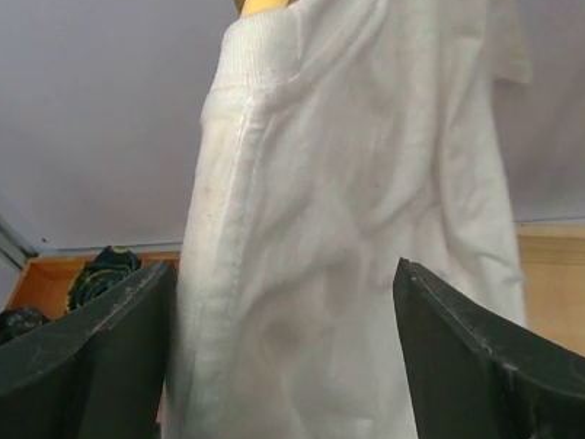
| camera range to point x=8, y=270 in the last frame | 813 mm |
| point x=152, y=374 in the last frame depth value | 126 mm |
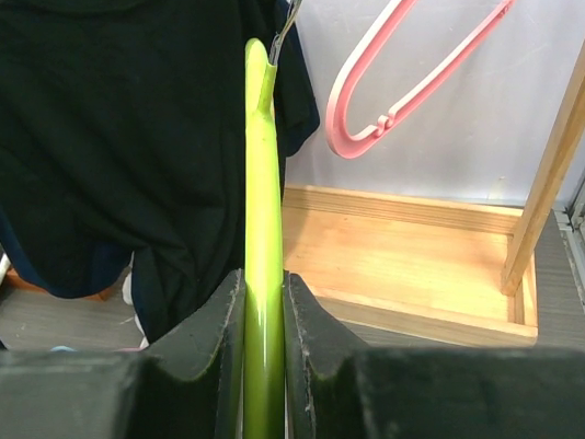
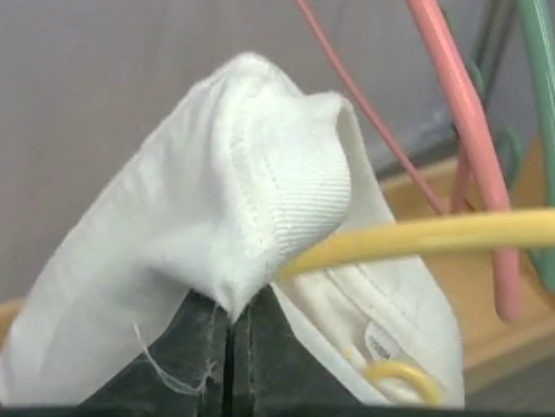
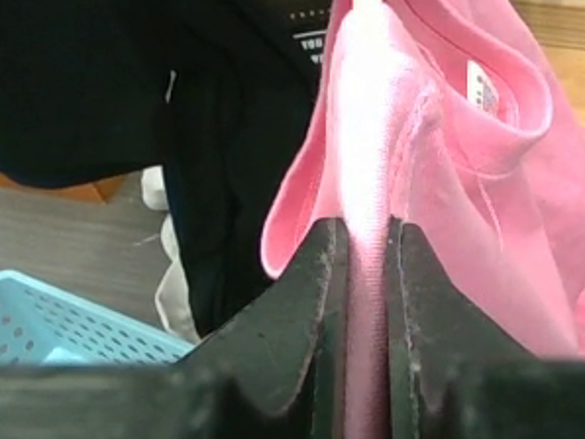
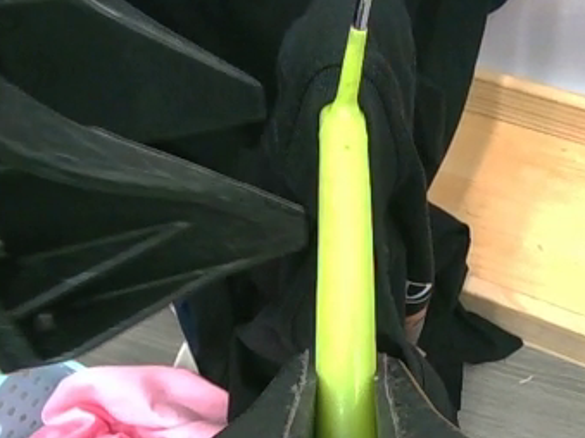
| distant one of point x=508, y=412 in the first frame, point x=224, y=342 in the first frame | point x=224, y=342 in the first frame |
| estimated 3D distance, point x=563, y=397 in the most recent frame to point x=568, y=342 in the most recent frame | 46 mm |
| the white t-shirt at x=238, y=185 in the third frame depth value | 125 mm |
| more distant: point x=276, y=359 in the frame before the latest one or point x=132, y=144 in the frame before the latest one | point x=132, y=144 in the frame before the latest one |
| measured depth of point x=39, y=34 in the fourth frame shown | 378 mm |
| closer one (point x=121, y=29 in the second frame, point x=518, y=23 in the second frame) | point x=121, y=29 in the second frame |
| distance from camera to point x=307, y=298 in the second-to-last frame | 103 mm |
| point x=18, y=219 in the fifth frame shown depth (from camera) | 152 mm |
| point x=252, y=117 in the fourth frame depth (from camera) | 449 mm |
